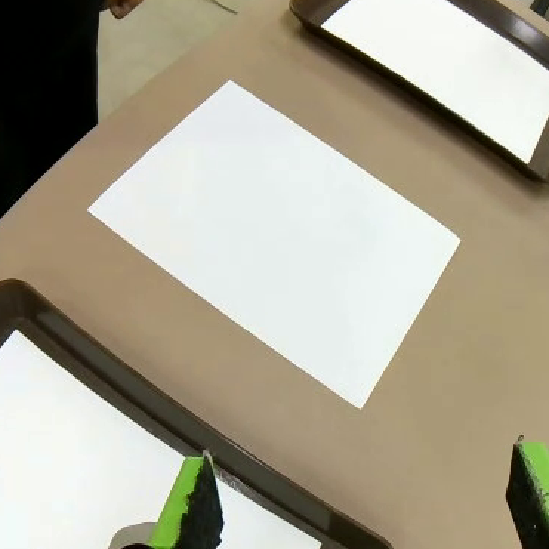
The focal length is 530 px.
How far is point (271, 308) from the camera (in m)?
0.455
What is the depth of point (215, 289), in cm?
44.8
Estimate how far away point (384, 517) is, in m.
0.415
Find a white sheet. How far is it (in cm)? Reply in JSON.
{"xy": [268, 222], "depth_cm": 48.4}
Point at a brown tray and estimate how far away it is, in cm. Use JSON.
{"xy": [314, 6], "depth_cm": 60.1}
